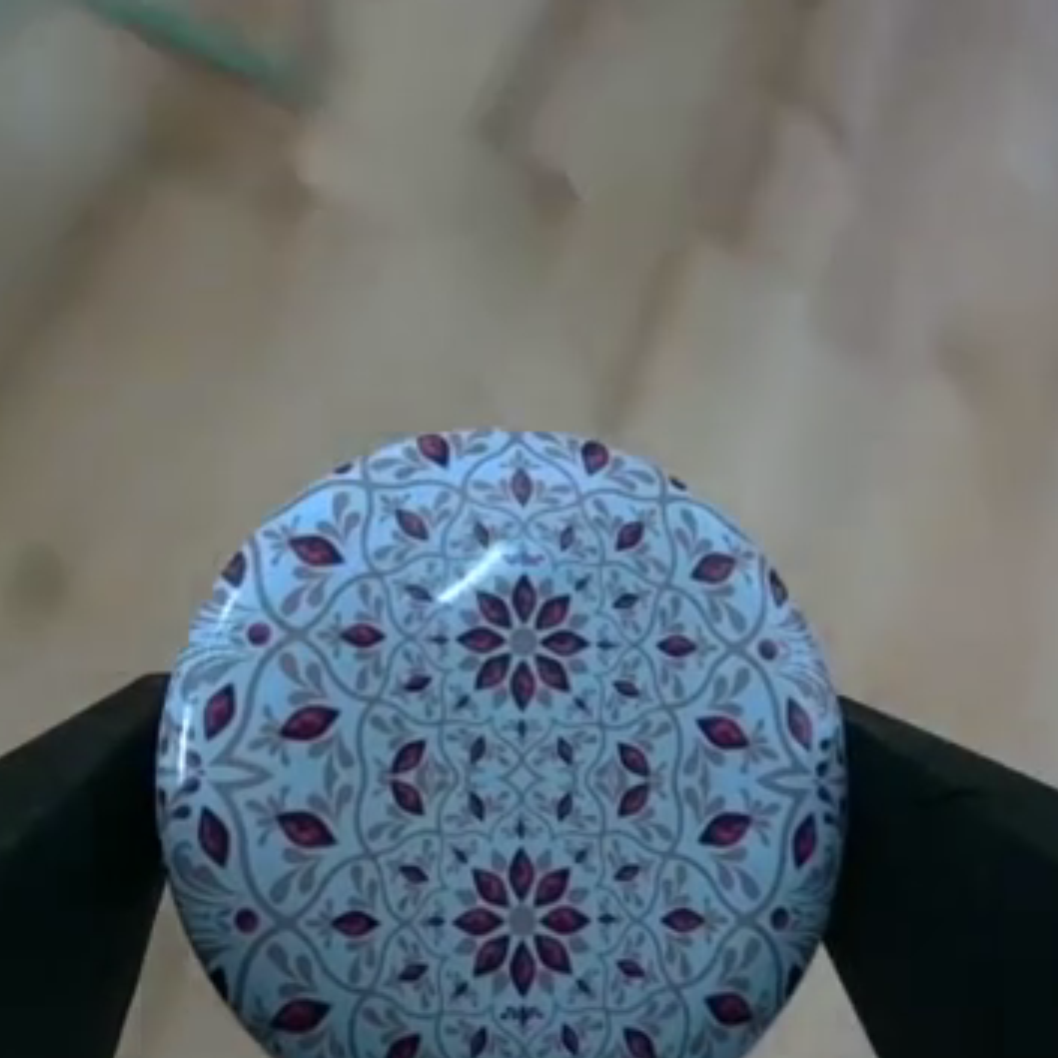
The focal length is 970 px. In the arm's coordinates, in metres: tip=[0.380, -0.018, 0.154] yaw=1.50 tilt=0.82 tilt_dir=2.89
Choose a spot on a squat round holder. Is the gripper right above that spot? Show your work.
Squat round holder: pixel (505, 735)
Going straight down, the gripper lands at: (479, 718)
Gap right in the image ≈ -0.004 m
Gap up in the image ≈ -0.009 m
Image right, in the arm's axes = (cos(yaw), sin(yaw)) = (cos(1.50), sin(1.50)) = (0.071, 0.997)
Image up, in the arm's axes = (-sin(yaw), cos(yaw)) = (-0.997, 0.071)
Move = gap right · image right + gap up · image up = -0.004 · (0.071, 0.997) + (-0.009) · (-0.997, 0.071) = (0.009, -0.005) m
Goal = tip + move = (0.380, -0.018) + (0.009, -0.005) = (0.389, -0.023) m
Length of the move = √(0.009² + (-0.005)²) = 0.010 m
Lined up (within 0.02 m)? 0.010 < 0.02, so yes
